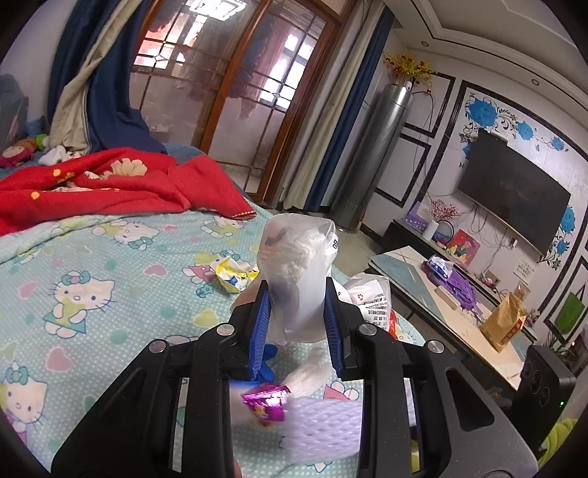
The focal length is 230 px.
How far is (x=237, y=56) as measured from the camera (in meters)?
1.303

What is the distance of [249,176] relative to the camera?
215.5 centimetres

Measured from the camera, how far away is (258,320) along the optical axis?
8.3cm

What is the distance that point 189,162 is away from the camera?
503mm

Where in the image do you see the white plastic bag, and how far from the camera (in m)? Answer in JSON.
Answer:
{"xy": [298, 287], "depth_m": 0.100}

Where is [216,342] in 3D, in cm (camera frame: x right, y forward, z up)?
(-2.6, 6.7, -3.6)

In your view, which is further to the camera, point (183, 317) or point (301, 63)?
point (301, 63)

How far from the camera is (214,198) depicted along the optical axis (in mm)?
499

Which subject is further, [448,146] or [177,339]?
[448,146]

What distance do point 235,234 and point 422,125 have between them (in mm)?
2592

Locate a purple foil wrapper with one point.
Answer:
[265, 403]

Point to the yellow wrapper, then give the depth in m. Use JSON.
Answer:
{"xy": [235, 274], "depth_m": 0.322}

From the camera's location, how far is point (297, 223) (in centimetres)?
11.7

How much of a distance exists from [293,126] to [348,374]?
89.74 inches

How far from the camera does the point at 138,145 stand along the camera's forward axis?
3.073 feet

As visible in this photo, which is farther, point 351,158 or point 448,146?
point 351,158

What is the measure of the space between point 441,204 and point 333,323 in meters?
2.500

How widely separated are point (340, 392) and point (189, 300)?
23.5 cm

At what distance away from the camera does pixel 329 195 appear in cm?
263.1

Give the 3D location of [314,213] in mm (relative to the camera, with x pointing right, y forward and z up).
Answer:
(245, 2645, 249)
